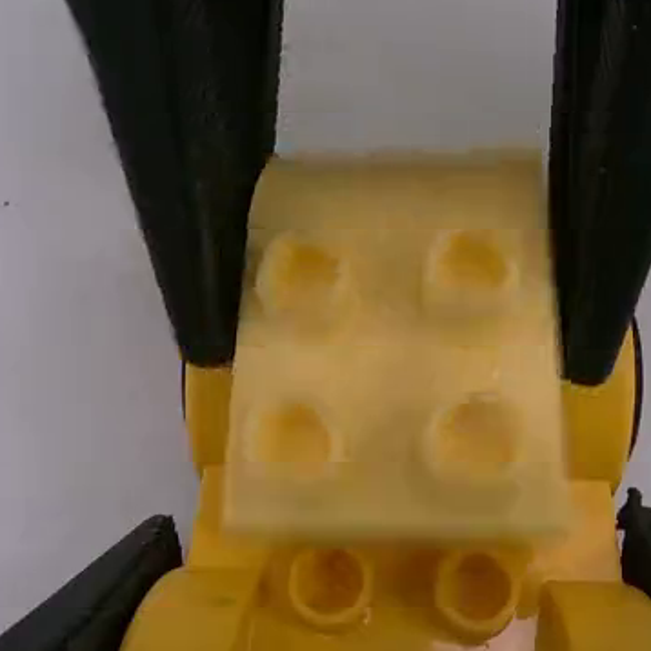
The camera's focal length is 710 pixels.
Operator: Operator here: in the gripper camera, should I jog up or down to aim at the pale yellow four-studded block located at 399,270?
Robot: up
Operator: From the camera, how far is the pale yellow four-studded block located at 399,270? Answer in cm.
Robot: 8.0
